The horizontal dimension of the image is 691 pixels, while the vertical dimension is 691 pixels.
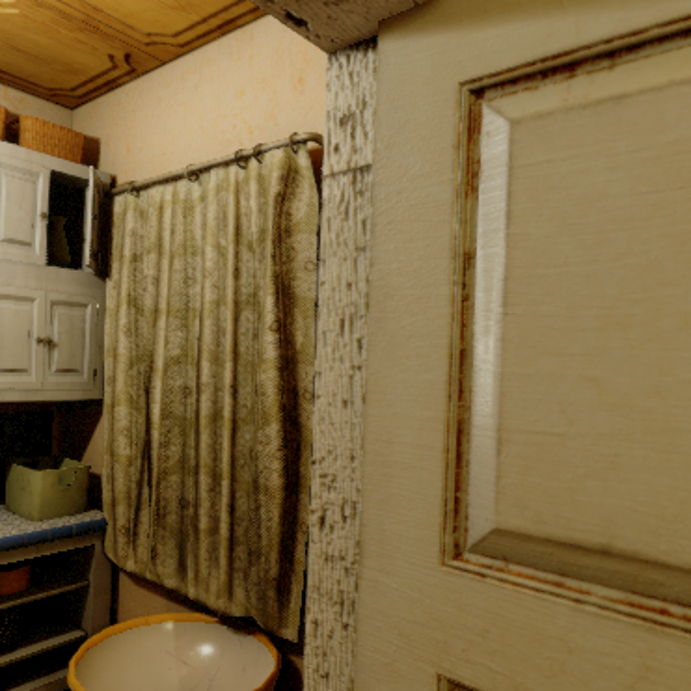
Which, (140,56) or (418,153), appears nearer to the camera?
(418,153)

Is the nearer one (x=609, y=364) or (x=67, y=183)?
(x=609, y=364)

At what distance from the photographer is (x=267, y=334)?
79.8 inches

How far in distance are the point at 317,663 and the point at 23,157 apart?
2.44 m

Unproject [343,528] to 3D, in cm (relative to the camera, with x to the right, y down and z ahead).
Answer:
(-1, 31, 100)

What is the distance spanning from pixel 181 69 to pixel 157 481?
181 cm

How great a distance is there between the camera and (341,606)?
1.00 m

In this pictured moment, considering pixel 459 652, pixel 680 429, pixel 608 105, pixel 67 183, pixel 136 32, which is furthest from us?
pixel 67 183

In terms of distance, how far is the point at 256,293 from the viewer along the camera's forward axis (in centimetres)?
220

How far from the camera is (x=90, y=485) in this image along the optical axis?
2.92m

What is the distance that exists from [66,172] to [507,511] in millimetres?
2603

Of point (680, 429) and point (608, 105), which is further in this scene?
point (608, 105)

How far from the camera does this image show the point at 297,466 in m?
2.00

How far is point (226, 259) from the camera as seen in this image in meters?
2.28

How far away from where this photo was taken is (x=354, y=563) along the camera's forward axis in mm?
986

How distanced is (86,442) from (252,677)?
152cm

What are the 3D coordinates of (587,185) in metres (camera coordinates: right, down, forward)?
(0.29, -0.20, 0.78)

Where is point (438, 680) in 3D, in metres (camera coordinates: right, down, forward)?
(0.13, 0.48, 0.86)

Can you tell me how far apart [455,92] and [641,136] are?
27cm

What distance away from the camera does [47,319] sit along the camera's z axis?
8.48 feet

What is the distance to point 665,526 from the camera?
0.71m

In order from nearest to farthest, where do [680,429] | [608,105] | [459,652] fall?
[680,429] → [608,105] → [459,652]

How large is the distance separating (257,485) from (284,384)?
0.37 metres
